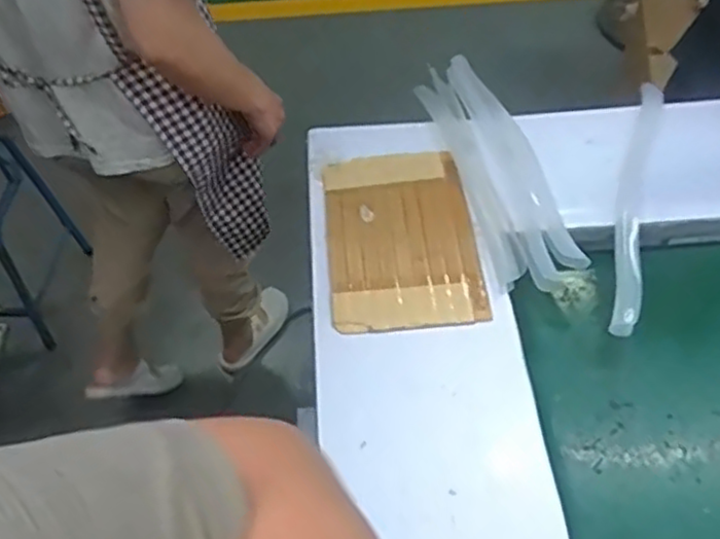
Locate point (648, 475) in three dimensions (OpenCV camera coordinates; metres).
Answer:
(0.327, 0.234, 0.818)

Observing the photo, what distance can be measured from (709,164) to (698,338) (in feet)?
0.943

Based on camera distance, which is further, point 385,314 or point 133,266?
point 133,266

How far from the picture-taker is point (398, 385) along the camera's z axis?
84.0 cm

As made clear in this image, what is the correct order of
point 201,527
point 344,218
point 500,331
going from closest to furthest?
point 201,527 < point 500,331 < point 344,218

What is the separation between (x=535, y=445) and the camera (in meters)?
0.773

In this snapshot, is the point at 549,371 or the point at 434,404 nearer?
the point at 434,404

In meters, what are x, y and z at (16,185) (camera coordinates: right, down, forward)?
(-0.850, -0.208, 1.787)

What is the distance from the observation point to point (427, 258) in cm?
96.0

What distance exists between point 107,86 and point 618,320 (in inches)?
29.56

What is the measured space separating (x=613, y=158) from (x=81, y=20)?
761 mm

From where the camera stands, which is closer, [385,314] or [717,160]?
[385,314]

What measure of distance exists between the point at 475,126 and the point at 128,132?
0.529 meters

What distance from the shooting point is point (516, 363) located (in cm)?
84.2

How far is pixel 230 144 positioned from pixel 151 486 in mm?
978

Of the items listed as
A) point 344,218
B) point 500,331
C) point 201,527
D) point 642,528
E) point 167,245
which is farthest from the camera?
point 167,245

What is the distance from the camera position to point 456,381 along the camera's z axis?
2.748ft

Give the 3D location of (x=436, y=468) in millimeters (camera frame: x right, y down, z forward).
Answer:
(82, 213, 773)

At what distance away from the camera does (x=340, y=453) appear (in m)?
0.786

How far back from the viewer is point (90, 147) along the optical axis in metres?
1.102

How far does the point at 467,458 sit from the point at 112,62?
68.7 cm

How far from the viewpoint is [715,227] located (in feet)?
3.362

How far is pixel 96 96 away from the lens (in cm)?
103.5
